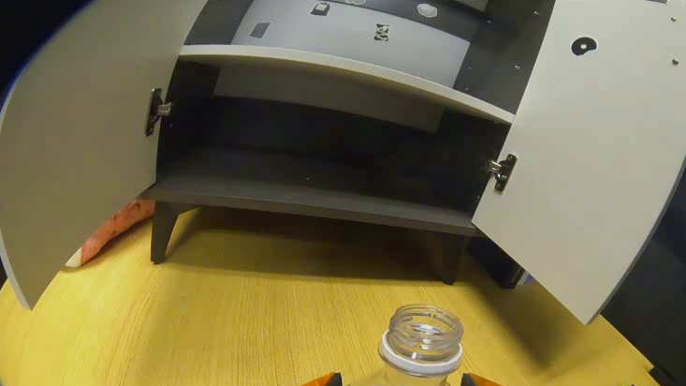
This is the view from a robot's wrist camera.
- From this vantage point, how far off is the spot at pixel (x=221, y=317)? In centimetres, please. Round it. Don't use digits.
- twenty-nine centimetres
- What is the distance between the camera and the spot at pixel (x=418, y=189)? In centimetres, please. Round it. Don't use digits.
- forty-nine centimetres
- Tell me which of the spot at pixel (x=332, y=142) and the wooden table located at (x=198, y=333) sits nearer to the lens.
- the wooden table located at (x=198, y=333)
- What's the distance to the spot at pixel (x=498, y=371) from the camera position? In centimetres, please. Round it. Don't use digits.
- twenty-five centimetres
